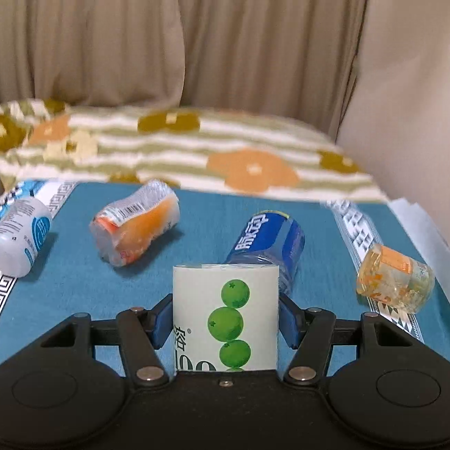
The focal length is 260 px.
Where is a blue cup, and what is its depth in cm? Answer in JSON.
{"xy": [268, 242], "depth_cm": 22.3}
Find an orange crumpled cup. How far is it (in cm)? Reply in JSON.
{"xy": [136, 225], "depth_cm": 22.8}
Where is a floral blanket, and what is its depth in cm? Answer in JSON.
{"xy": [197, 145], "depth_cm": 83.6}
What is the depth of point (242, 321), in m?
0.11
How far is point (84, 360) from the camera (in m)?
0.06
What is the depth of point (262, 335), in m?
0.12
